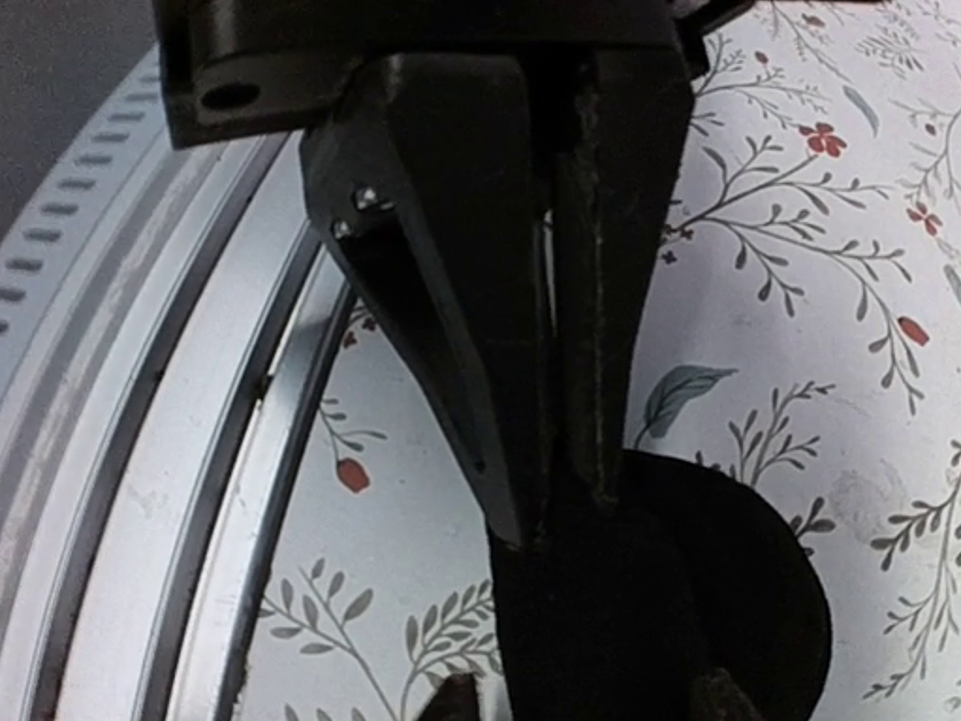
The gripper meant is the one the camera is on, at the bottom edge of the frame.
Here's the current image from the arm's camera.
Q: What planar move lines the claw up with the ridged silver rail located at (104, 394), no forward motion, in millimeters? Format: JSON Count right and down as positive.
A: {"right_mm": -118, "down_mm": -27}
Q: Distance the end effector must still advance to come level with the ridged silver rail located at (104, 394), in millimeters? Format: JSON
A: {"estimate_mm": 52}
